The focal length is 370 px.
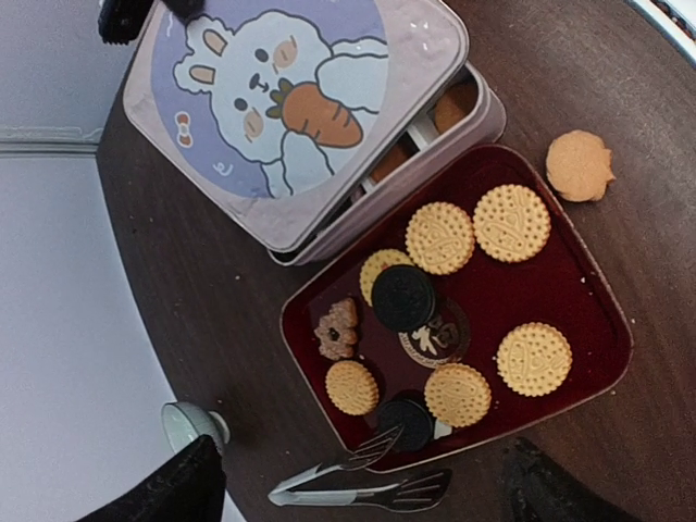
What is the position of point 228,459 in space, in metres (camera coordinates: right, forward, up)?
(-0.180, 0.449, -0.263)

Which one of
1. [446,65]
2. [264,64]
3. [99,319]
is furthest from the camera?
[99,319]

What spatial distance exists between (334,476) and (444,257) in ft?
0.832

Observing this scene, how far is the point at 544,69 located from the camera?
18.8cm

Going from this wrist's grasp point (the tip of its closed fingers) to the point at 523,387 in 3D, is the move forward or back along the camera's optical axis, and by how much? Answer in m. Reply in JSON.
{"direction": "forward", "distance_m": 0.117}

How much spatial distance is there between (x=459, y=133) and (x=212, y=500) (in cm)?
19.3

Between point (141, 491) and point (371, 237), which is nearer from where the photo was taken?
point (141, 491)

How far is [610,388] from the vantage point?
18.9cm

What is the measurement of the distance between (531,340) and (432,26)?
18.6 cm

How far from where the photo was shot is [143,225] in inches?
19.74

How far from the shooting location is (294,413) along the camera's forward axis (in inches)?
13.85

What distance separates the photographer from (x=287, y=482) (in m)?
0.349

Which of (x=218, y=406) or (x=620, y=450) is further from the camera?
(x=218, y=406)

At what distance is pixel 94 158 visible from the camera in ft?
2.217

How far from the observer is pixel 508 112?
0.679 feet

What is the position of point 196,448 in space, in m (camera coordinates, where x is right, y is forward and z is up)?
(-0.042, 0.082, -0.046)

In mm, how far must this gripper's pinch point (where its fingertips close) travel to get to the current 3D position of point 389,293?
158

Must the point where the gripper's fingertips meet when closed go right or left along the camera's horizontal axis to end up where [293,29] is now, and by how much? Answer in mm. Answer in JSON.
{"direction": "left", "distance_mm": 36}

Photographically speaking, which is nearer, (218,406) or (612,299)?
(612,299)

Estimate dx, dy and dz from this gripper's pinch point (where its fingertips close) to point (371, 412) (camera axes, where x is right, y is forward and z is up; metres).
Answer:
(0.011, 0.200, -0.065)

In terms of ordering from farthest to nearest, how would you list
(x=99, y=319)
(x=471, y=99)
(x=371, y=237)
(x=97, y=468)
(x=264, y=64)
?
(x=99, y=319) → (x=97, y=468) → (x=371, y=237) → (x=471, y=99) → (x=264, y=64)

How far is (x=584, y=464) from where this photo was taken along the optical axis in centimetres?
20.0

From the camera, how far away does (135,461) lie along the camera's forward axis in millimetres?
436

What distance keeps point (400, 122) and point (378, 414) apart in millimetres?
213

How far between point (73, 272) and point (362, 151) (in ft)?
2.009

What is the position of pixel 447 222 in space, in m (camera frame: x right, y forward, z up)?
(0.057, 0.227, 0.031)

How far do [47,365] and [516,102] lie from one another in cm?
66.7
